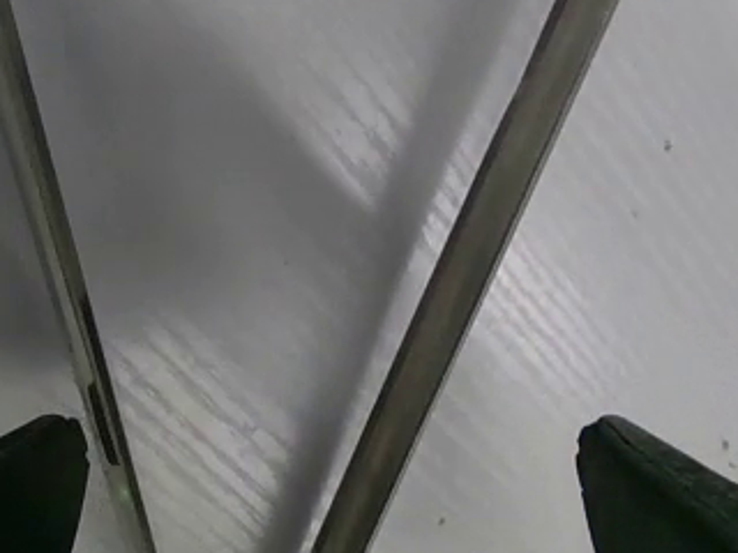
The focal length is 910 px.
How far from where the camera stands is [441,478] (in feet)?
0.65

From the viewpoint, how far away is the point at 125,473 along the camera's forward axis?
6.85 inches

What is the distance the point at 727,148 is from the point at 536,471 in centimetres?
8.2

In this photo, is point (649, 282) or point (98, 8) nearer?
point (98, 8)

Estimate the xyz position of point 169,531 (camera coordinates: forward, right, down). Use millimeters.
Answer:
(181, -41, 52)

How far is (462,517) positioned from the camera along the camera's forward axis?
0.20 meters

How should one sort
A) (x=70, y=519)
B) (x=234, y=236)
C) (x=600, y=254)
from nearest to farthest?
(x=70, y=519) → (x=234, y=236) → (x=600, y=254)

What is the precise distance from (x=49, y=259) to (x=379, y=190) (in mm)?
60

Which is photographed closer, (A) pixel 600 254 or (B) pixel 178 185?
(B) pixel 178 185

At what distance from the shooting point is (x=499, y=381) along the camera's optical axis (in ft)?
0.64

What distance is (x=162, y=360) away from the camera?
0.553 ft

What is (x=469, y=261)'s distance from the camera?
0.18m

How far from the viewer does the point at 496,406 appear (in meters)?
0.20

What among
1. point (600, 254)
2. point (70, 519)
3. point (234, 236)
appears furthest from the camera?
point (600, 254)

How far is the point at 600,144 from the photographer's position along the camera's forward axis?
0.18m

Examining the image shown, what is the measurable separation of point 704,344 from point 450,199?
76mm

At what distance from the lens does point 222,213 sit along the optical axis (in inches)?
6.40

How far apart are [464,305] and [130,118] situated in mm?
75

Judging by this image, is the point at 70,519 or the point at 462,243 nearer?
the point at 70,519

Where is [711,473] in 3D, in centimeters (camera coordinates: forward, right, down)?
(11.1, 4.3, 2.5)

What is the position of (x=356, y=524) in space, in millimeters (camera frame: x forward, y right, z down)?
(192, -3, 54)

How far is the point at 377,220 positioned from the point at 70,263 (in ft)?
0.18
